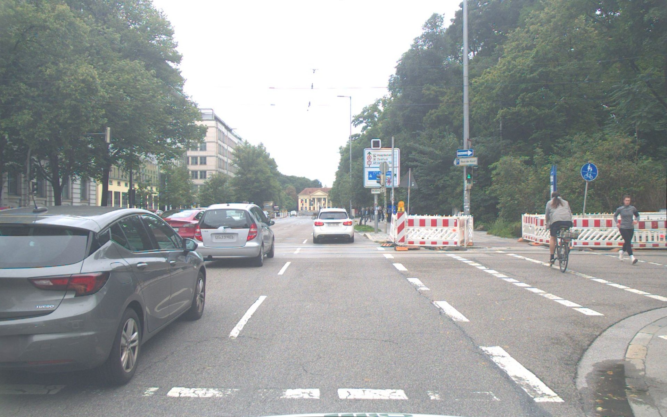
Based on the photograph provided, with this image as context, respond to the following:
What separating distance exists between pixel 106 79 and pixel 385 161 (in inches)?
701

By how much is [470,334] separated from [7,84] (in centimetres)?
2903

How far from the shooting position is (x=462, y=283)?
448 inches

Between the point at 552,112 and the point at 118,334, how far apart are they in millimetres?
32419

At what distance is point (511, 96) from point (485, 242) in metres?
14.6

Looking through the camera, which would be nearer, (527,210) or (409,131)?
(527,210)

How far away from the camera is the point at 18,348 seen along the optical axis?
3.69 m

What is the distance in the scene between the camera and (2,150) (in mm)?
28136

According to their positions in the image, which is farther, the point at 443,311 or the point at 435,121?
the point at 435,121

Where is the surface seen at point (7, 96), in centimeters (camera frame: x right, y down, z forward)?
(-1602, -497, 2707)

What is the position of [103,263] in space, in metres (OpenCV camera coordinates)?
(-1.86, 0.44, 4.42)

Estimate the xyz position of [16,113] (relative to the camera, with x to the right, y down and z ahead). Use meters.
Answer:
(-16.16, -4.40, 28.11)

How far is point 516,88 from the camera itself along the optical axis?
3499 centimetres

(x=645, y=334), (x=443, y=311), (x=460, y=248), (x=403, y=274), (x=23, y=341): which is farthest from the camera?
(x=460, y=248)

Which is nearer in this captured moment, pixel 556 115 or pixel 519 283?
pixel 519 283

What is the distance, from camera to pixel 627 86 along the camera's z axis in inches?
1093

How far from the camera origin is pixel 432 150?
4030cm

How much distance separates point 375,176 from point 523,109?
9.93 meters

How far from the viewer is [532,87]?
34267 millimetres

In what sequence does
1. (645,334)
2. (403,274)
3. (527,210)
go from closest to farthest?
(645,334), (403,274), (527,210)

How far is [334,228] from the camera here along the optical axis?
23.2 metres

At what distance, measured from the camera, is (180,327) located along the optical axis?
690 cm

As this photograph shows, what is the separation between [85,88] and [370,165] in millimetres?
17548
